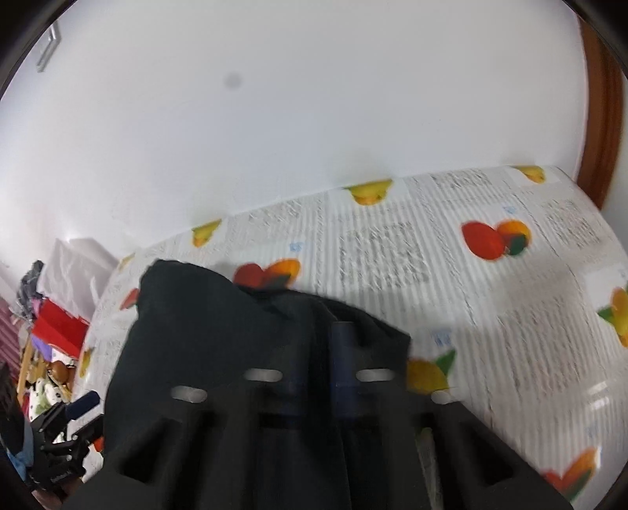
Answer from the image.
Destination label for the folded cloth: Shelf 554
[request] Where along the depth axis is the spot at pixel (286,102), counting from the camera? Use a full sentence.
[reply] In camera coordinates, the spot at pixel (286,102) has a depth of 230 millimeters.
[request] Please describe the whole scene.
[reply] A dark cloth lies bunched up on a table whose covering is printed with newspaper-style text and colourful fruit. A plain white wall stands behind it, with a brown strip on the right. Assorted items, including something bright red and a white bag, are at the left.
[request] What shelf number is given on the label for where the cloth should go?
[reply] The label says the cloth should go to shelf 554.
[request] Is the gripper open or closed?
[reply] It's hard to tell, because the gripper's dark parts are blurred against the dark cloth.
[request] Can you estimate how far the spot at pixel (504,269) is from the table at (491,283)? Use a full sentence.
[reply] A straight line from the table at (491,283) to the spot at pixel (504,269) would be 22 millimeters long.
[request] What depth would a depth sensor at the camera report for the table at (491,283)? Use a full sentence.
[reply] The camera sees the table at (491,283) at a depth of 167 millimeters.
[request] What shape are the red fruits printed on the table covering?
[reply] Rounded, like ovals
